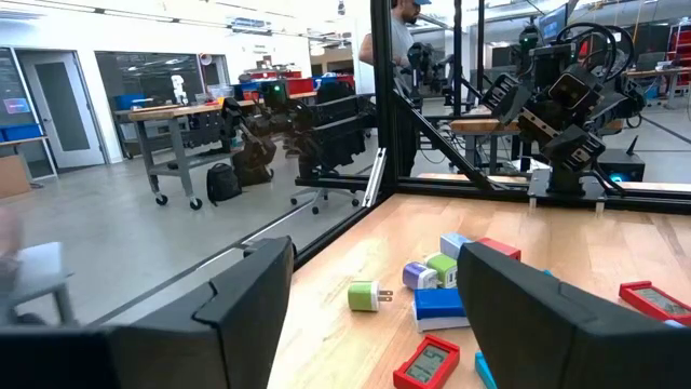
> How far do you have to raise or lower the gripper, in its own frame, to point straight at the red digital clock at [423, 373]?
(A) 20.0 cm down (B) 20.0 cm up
A
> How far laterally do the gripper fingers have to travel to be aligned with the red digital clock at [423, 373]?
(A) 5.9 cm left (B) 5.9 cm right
B
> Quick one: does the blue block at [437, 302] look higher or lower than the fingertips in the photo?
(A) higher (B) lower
B
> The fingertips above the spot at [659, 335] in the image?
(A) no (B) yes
B
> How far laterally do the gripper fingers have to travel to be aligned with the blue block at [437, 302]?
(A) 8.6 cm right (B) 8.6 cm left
A
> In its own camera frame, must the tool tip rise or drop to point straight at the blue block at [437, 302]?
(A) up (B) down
B
